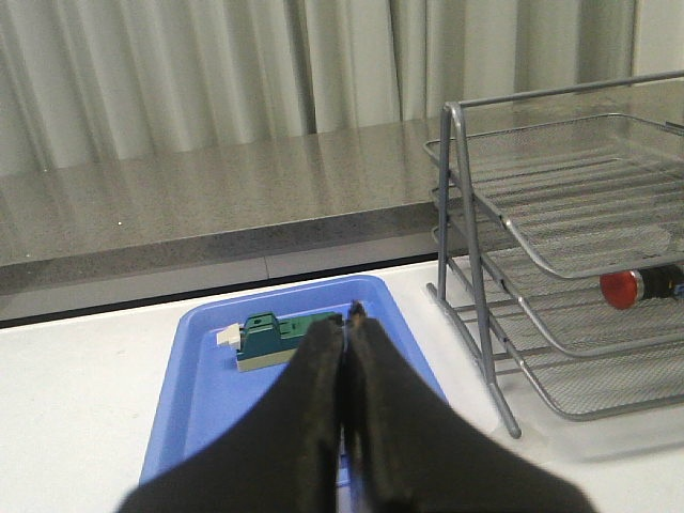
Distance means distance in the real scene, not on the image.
Q: How far would I have to move to get from the spot at pixel 84,255 to the spot at pixel 134,47 in a straight line?
A: 2.3 feet
Q: Tell me the distance from the viewpoint to the spot at pixel 460,50.
A: 4.3 feet
Q: Camera-wise, the spot at pixel 533,78 or the spot at pixel 295,266, which is closer?
A: The spot at pixel 295,266
Q: The spot at pixel 84,255 vs the spot at pixel 134,47: is the first one nearer the camera? (yes/no)
A: Yes
Q: Checking: how far is the spot at pixel 191,52 from my camera right now?
A: 4.1 feet
Q: Straight-line distance, the spot at pixel 533,78 to the spot at pixel 17,22?
A: 4.0 feet
Q: how far is it the spot at pixel 460,50 to the spot at pixel 295,266
A: 2.7 feet
